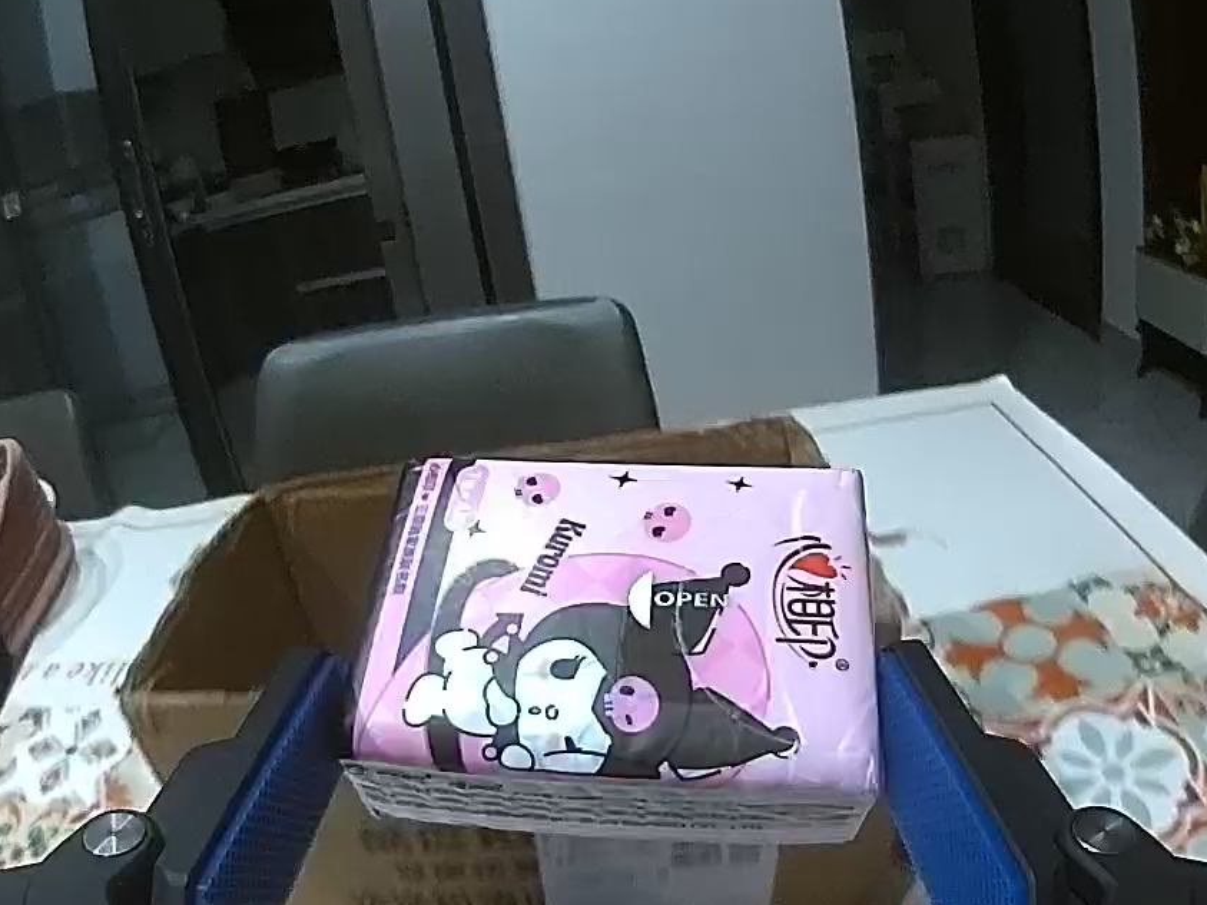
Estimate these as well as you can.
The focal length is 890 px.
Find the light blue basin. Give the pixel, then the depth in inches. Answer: Not visible.
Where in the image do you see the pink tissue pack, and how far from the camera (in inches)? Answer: (622,635), 4.2 inches
